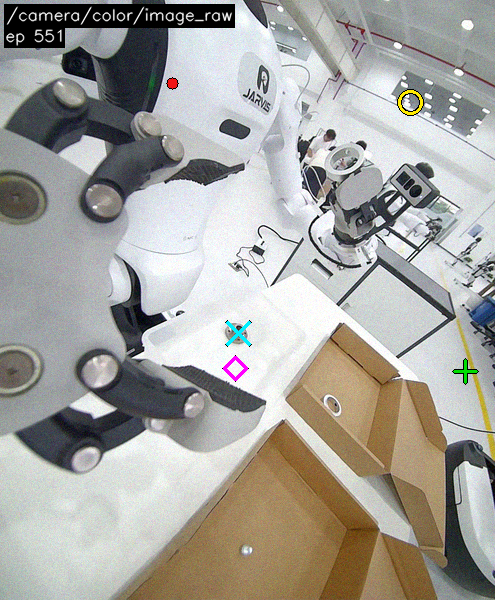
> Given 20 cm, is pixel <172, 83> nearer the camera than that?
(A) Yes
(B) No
B
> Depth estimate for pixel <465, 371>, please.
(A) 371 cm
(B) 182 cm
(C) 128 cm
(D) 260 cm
D
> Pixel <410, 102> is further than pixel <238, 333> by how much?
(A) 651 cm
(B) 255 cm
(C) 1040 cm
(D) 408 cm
D
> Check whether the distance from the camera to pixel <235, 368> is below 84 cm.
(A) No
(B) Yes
B
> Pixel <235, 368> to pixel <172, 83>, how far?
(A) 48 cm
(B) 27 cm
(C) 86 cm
A
